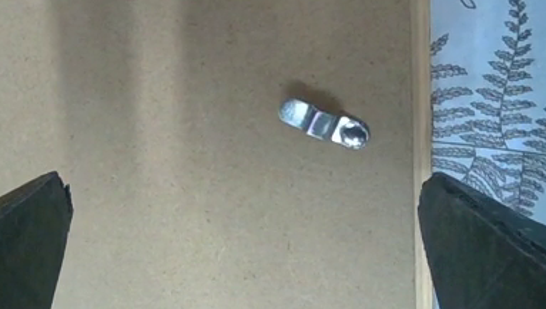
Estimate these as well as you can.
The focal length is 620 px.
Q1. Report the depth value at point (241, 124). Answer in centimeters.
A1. Approx. 17.9 centimetres

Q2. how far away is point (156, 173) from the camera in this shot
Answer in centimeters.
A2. Approx. 19.1 centimetres

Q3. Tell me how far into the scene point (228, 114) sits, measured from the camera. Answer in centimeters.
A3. Approx. 17.8 centimetres

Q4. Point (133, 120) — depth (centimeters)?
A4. Approx. 18.4 centimetres

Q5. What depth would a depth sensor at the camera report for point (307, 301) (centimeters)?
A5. Approx. 20.1 centimetres

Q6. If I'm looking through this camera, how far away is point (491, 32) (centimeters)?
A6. Approx. 16.2 centimetres

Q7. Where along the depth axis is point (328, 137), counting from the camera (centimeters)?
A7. Approx. 17.4 centimetres

